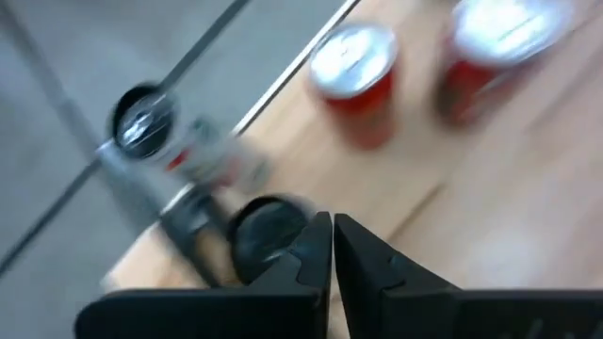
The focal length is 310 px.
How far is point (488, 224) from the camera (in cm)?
30.5
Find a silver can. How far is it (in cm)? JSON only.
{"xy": [200, 153], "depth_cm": 21.8}
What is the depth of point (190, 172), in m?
0.229
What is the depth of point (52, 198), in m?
1.665
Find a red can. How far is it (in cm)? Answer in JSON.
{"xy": [354, 55], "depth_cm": 20.0}
